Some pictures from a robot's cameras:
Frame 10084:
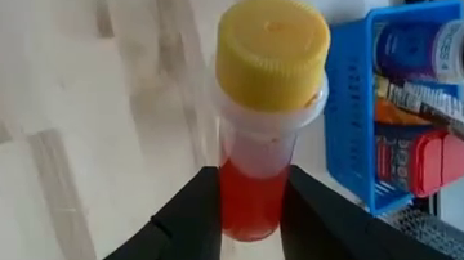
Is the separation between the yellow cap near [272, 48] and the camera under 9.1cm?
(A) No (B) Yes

B

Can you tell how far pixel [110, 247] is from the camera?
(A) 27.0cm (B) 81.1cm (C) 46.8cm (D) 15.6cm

A

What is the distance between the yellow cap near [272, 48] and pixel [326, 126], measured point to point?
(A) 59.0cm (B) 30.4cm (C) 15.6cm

B

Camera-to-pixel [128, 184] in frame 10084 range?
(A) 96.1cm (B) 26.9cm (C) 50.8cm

B

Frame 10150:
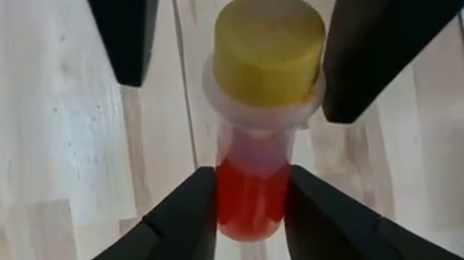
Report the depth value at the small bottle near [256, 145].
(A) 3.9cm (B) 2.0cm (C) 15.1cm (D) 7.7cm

D

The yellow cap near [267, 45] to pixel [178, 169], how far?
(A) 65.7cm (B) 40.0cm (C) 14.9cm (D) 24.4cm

D

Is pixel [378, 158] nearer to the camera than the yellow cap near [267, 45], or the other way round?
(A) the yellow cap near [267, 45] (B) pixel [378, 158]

A

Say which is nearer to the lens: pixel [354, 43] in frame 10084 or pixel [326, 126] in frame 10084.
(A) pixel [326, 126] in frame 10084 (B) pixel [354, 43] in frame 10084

B

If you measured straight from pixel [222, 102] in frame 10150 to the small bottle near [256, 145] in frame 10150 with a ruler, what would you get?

1.5cm

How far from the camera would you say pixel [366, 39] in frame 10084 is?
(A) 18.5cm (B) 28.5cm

B

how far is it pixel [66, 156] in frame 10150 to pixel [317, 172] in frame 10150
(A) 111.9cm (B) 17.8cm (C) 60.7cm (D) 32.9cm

B

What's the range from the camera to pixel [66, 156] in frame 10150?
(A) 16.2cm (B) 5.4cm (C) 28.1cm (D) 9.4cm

C

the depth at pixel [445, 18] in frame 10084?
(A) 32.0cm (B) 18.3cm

A

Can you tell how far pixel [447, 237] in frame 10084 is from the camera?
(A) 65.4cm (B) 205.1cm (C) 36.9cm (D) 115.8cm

C

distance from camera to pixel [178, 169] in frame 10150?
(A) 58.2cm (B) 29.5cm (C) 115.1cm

B

